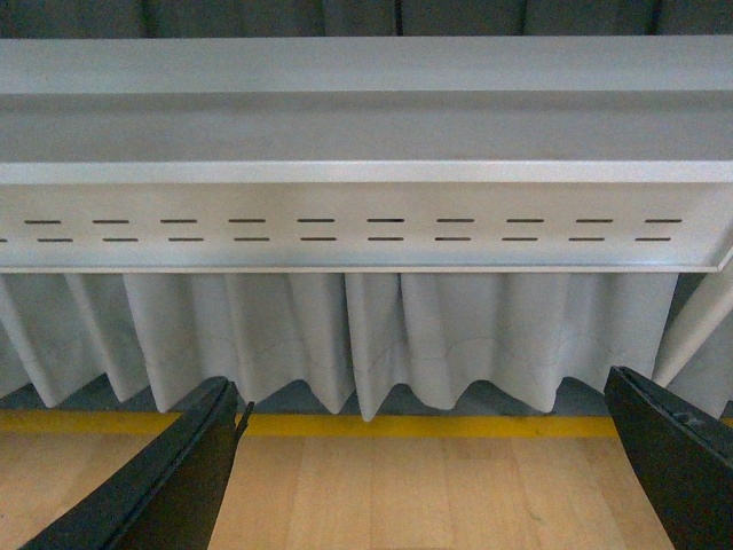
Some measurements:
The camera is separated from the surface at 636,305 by 64.8 cm.
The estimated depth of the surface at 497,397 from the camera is 81.0 cm.
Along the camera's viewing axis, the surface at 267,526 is 66.0 cm out.
